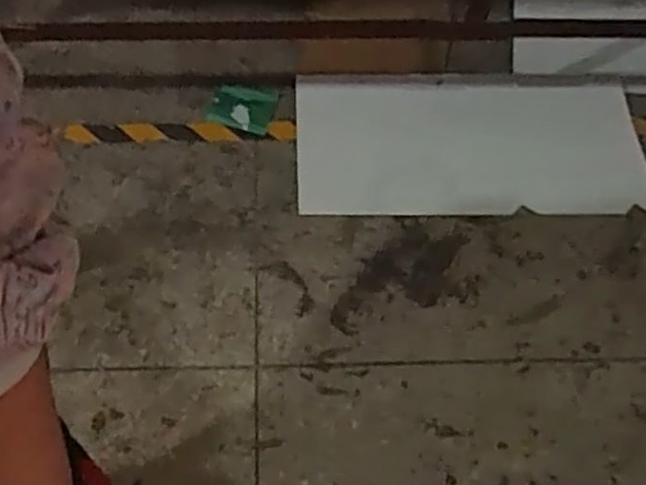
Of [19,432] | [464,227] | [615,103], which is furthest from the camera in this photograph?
[615,103]

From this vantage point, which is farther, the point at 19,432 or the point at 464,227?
the point at 464,227

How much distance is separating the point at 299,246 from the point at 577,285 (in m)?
0.503

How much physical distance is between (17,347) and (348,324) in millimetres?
1014

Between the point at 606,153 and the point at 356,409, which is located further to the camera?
the point at 606,153

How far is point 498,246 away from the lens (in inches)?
54.24

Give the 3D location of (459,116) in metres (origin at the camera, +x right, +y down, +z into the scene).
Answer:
(0.279, -0.259, 1.526)

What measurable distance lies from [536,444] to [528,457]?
0.025 metres

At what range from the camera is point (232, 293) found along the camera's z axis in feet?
4.281

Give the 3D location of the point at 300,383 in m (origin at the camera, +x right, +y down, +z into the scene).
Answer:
(-0.038, 0.234, 1.204)

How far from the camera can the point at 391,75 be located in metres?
1.591

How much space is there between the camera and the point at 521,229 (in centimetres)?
141.5

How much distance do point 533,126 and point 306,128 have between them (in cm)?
46.3

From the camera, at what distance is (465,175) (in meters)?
1.461

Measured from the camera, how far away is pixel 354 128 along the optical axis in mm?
1514

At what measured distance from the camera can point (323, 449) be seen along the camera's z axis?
44.79 inches

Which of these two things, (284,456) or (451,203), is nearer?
(284,456)

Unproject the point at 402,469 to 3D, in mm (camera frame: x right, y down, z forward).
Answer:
(123, 350, 1130)

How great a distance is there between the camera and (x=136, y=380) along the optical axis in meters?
1.203

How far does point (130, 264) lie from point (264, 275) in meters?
0.247

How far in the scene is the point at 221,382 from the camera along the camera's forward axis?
1.196 meters

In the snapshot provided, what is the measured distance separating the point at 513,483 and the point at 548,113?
77.0 cm

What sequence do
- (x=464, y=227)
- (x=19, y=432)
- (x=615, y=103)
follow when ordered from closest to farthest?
(x=19, y=432), (x=464, y=227), (x=615, y=103)
